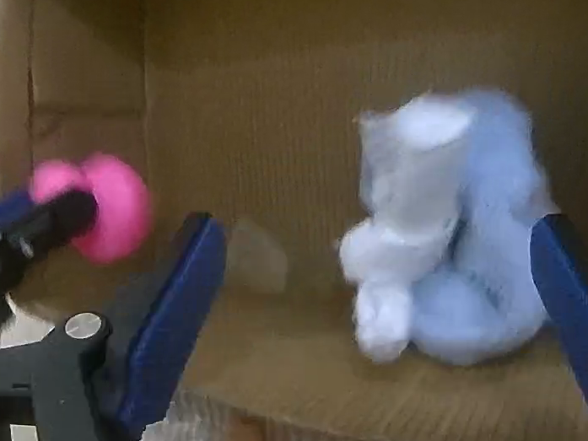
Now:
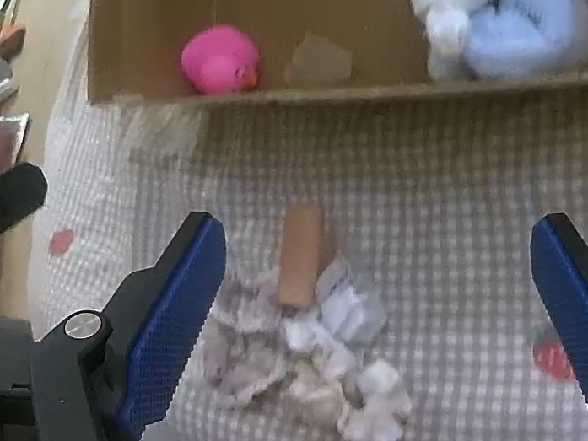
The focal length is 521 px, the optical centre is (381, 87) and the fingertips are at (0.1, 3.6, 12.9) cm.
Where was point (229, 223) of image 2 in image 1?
[176, 413]
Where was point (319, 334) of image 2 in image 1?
out of view
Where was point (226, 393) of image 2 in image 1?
out of view
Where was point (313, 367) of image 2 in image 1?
out of view
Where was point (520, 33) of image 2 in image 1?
[476, 318]
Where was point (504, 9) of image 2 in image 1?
[459, 271]
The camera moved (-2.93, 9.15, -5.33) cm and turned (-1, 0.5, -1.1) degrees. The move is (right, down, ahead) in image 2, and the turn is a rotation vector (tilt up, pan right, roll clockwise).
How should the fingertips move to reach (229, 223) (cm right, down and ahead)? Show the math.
Match in image 1: (176, 413)
Lens distortion: too large to triangulate
Depth ≈ 27.6 cm
Right of the camera ≈ -8.6 cm
Down from the camera ≈ 7.6 cm
Offset = (right, down, depth) - fingertips = (-8.6, 7.6, 27.6) - (0.1, 3.6, 12.9) = (-8.7, 4.0, 14.7) cm
Between the fingers? no
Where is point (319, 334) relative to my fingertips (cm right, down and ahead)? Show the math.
Match in image 1: out of view, so can't triangulate
Depth ≈ 21.3 cm
Right of the camera ≈ -2.8 cm
Down from the camera ≈ 11.0 cm
Offset = (right, down, depth) - fingertips = (-2.8, 11.0, 21.3) - (0.1, 3.6, 12.9) = (-2.9, 7.4, 8.4) cm
Between the fingers? no
